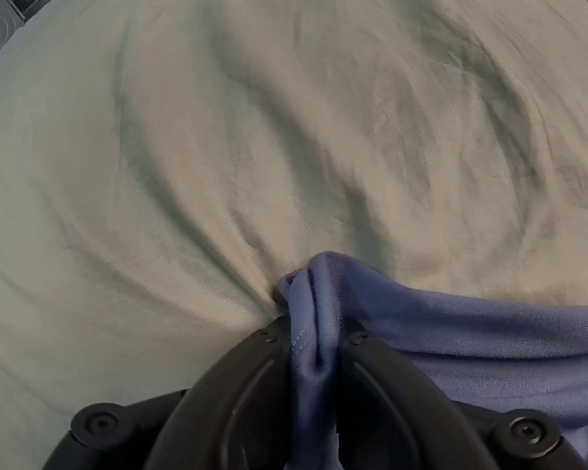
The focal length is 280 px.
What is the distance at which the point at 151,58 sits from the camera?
0.468 feet

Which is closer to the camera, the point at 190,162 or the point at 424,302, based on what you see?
the point at 424,302

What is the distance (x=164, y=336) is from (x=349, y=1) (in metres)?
0.206

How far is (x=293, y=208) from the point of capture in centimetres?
10.2

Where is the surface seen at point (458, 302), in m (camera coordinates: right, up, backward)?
(0.056, -0.025, -0.083)

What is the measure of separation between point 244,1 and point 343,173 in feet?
0.505

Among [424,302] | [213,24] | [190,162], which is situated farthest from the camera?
[213,24]

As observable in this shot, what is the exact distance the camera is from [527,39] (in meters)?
0.105

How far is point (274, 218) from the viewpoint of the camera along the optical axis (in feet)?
0.336

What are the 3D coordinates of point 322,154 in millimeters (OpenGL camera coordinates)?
(11, 32, -105)

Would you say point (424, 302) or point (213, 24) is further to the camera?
point (213, 24)

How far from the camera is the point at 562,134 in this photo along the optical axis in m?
0.089

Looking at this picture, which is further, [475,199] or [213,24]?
[213,24]

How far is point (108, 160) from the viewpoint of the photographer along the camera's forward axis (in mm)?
126

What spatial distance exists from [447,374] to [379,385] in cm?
4.4

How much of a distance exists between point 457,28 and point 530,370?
0.187 m

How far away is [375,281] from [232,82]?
0.373 ft

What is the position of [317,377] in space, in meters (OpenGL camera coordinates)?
(0.007, -0.047, -0.085)

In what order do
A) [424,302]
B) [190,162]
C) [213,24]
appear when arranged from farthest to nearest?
[213,24]
[190,162]
[424,302]

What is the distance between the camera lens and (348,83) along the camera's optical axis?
4.43 inches

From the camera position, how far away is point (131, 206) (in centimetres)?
11.5

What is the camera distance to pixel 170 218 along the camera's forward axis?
0.110 m

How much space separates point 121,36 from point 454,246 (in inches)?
10.82
